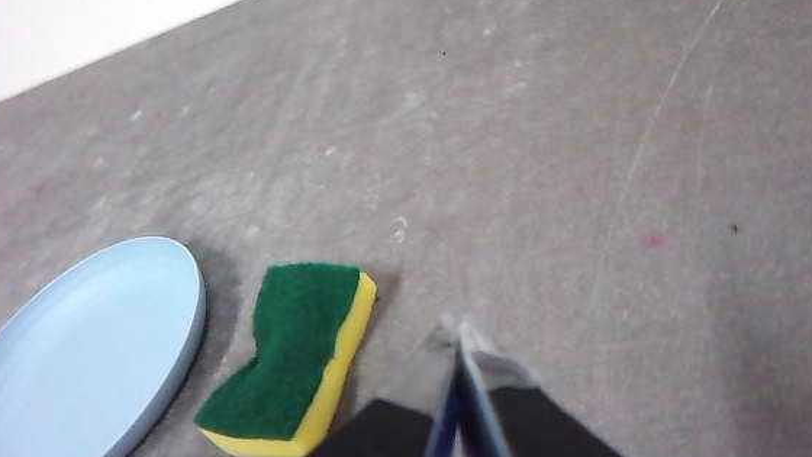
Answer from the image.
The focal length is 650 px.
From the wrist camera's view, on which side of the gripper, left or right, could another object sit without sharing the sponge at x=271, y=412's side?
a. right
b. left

a

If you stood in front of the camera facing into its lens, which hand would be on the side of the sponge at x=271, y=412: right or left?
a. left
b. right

b

